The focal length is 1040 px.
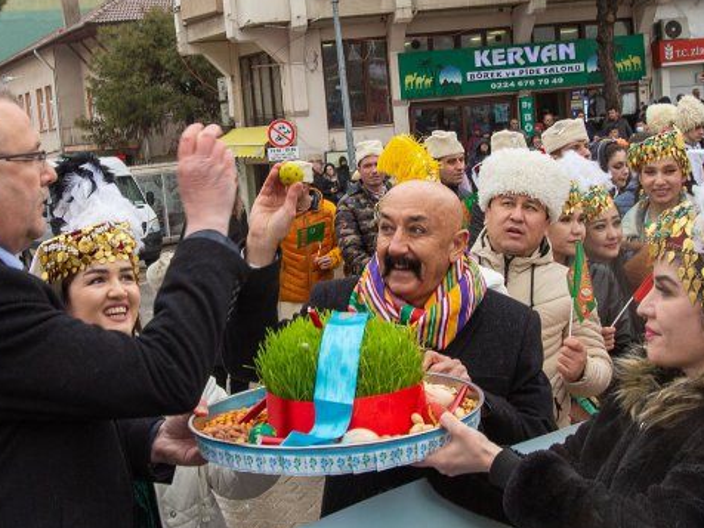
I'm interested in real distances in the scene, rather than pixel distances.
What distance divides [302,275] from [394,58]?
21805 mm

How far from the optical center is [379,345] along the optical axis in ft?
7.44

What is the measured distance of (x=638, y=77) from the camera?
29910 mm

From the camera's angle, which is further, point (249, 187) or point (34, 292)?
point (249, 187)

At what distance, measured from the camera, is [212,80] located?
119ft

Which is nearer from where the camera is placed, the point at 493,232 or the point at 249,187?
the point at 493,232

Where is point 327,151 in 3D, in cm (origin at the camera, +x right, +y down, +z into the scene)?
(-67, -313, 2912)

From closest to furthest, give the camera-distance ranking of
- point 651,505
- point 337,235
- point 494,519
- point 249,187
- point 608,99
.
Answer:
point 651,505 < point 494,519 < point 337,235 < point 608,99 < point 249,187

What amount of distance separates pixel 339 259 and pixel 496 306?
5.25 m

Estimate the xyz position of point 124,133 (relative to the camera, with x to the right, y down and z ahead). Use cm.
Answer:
(-789, -453, 3690)

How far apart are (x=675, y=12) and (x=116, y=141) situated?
63.8ft

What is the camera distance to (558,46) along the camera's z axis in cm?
2967

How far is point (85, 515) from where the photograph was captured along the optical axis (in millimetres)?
2244

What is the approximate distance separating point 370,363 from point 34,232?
2.61 ft

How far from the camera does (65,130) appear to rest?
4384cm

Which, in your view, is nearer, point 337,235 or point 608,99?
point 337,235

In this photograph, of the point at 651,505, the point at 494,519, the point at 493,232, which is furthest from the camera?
the point at 493,232

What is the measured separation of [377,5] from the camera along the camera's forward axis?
93.4 feet

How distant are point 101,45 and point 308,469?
40.3 metres

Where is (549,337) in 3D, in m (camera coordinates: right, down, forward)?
(0.85, 0.32, 4.44)

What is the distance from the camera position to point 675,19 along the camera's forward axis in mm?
29809

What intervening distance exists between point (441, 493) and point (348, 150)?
24616 millimetres

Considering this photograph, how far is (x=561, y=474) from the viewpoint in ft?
7.03
